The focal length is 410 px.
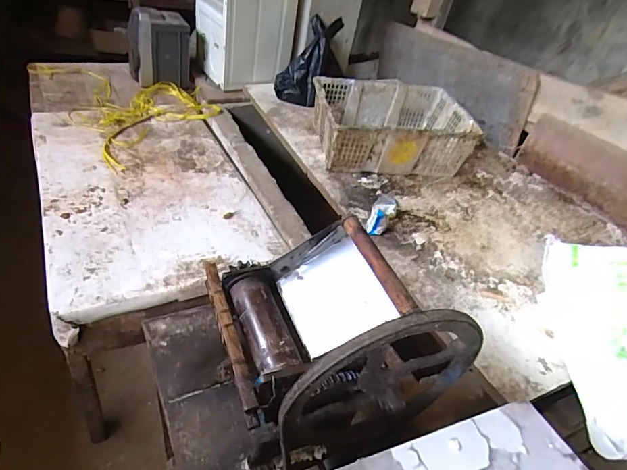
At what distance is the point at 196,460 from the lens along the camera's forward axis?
597 mm

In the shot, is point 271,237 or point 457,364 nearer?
point 457,364

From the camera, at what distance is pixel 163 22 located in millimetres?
1478

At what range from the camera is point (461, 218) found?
1204 millimetres

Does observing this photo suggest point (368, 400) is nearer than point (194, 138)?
Yes

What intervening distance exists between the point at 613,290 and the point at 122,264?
101.7 centimetres

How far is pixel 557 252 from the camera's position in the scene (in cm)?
96.2

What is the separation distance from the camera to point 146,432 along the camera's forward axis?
116.2cm

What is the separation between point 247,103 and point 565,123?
109.6 cm

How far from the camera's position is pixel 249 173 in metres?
1.26

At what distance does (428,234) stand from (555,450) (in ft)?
2.21

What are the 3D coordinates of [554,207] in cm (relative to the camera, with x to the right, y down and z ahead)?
(73.1, -8.4, 133.4)

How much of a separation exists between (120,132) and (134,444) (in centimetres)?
95.6

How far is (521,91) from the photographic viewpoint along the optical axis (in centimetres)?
148.2

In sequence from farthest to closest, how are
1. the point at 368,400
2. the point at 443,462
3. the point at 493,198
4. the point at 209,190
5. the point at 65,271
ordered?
the point at 493,198, the point at 209,190, the point at 65,271, the point at 368,400, the point at 443,462

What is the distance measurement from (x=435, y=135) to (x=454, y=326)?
910 mm

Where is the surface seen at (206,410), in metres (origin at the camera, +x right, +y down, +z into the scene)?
(-0.179, 0.292, 0.662)

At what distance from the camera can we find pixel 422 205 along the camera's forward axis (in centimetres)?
122.4

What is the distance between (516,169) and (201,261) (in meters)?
1.14

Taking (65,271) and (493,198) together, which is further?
(493,198)

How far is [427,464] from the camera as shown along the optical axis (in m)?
0.44

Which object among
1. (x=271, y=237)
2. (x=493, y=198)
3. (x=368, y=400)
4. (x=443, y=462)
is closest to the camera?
(x=443, y=462)

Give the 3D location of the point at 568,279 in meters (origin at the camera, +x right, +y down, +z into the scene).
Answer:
(0.537, 0.096, 0.929)
